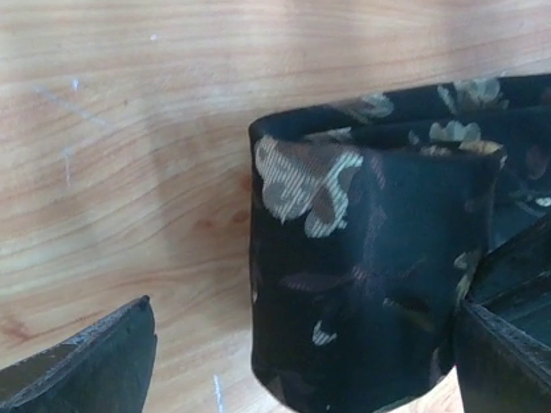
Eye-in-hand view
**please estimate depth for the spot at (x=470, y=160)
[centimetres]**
13.4 cm.

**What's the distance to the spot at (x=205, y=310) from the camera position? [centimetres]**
17.9 cm.

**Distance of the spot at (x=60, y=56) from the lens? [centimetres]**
15.9 cm.

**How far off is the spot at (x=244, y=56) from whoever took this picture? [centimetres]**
17.7 cm.

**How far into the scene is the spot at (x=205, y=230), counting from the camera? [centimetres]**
17.7 cm.

